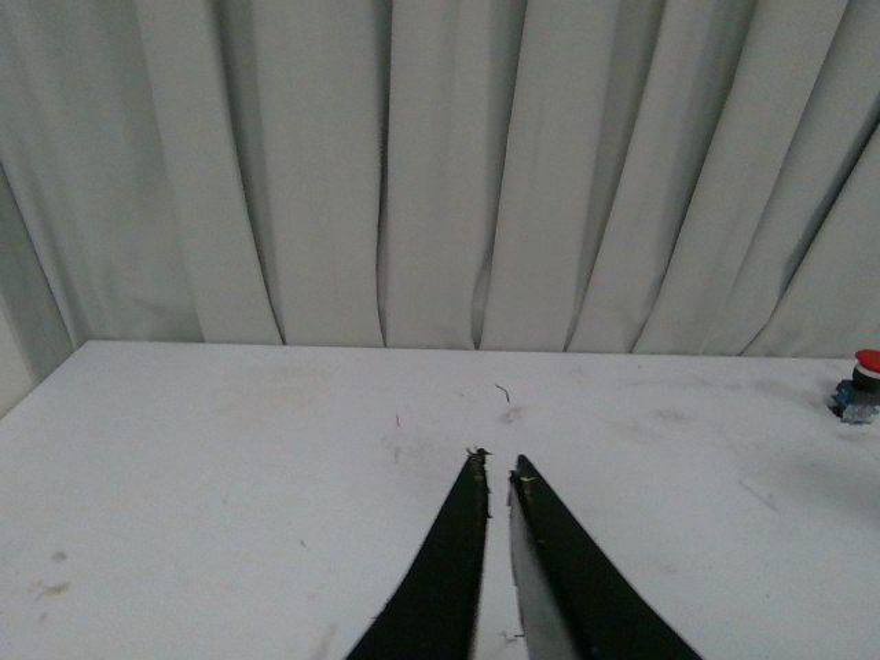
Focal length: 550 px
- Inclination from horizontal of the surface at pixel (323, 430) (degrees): 0
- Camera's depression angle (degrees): 30
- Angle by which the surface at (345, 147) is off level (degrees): 85
